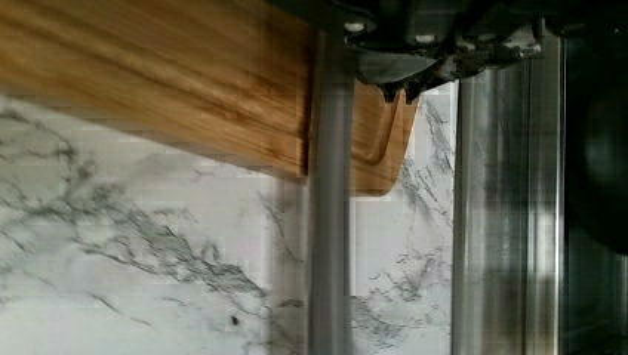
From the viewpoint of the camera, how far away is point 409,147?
0.28 meters

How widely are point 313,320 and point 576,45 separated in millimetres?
299

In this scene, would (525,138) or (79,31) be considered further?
(525,138)

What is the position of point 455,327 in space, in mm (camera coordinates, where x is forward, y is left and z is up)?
(299, -88, -101)

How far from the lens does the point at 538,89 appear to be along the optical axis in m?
0.31

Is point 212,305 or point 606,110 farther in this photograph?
point 606,110

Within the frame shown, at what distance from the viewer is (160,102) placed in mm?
149

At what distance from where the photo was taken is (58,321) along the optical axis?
0.14 m

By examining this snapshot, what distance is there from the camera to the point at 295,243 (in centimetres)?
20.9

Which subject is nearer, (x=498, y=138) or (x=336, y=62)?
(x=336, y=62)

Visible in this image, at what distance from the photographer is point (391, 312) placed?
258 mm

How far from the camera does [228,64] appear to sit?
0.544 feet

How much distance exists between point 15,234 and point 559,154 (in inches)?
11.76

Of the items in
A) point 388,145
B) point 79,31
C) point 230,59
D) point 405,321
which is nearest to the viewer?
point 79,31

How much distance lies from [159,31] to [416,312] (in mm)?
210

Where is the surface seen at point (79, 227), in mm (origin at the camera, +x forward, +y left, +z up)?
(148, 78, -18)

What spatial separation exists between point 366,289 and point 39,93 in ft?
0.58

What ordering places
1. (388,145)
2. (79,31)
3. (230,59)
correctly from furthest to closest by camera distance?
(388,145), (230,59), (79,31)

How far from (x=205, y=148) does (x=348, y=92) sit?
61 mm

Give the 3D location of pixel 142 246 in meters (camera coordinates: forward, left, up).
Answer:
(0.162, 0.063, -0.026)

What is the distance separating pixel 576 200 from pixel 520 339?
0.10m

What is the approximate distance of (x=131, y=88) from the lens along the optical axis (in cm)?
14.2

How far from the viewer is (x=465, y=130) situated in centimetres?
31.7
